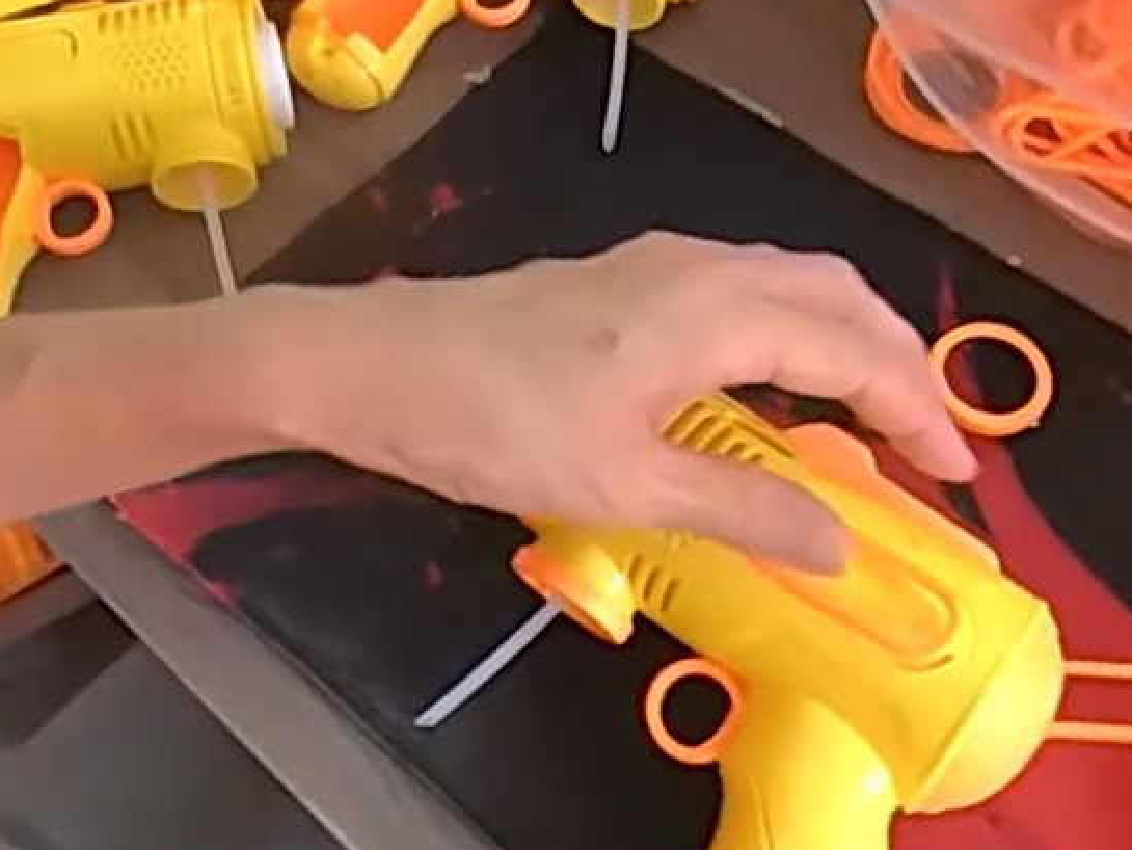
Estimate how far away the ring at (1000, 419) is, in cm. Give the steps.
Opposite edges: (936, 373), (1054, 373)
True size ≈ 3.4 cm
Size in the image = 1054 - 936 = 118 px
Focal length ≈ 1380 px
Depth = focal length · true size / size in the image = 1380 · 3.4 / 118 = 39.8 cm
